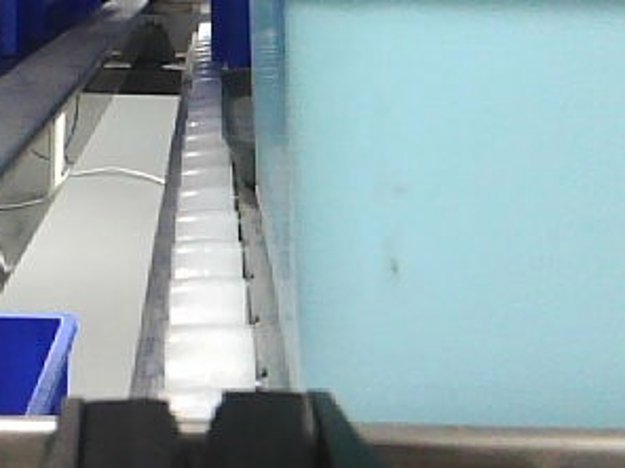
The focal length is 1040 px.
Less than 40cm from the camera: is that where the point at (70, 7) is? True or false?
False.
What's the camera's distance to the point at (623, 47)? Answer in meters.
0.218
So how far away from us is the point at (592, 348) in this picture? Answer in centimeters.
24.0
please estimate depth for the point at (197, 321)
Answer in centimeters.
31.7
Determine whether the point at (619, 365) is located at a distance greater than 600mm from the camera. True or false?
False.
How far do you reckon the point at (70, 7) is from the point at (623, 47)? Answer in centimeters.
71.9
